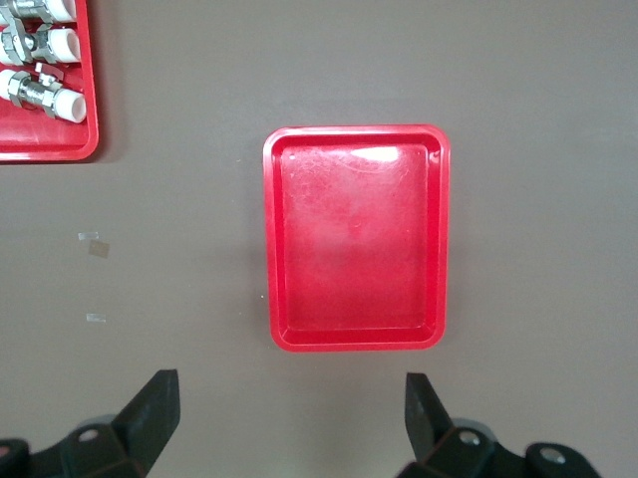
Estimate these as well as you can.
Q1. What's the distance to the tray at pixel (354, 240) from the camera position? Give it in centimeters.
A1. 59 cm.

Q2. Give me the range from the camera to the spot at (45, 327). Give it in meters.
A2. 0.61 m.

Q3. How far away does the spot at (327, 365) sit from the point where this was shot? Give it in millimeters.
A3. 622 mm.

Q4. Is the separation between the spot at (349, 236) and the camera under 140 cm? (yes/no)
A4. Yes.

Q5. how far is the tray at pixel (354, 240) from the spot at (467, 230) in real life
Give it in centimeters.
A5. 17 cm.

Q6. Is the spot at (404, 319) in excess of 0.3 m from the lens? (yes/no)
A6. Yes.

